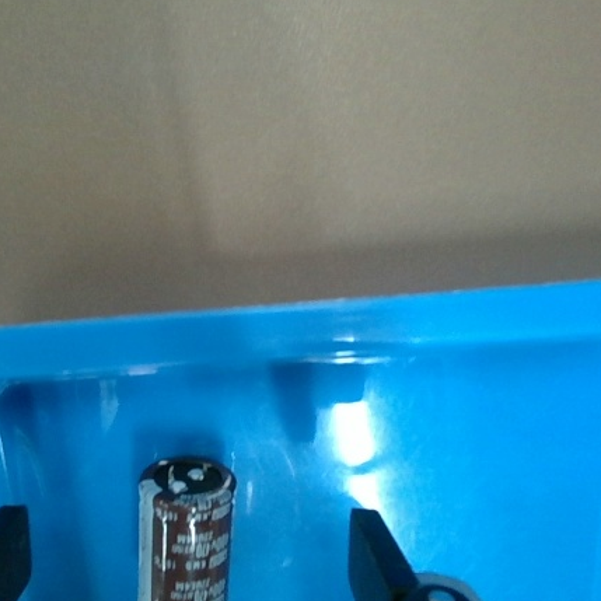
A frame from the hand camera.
lateral and vertical TCP move to the capacitor (centimetres; positive means right and up) = [0.0, -0.6]
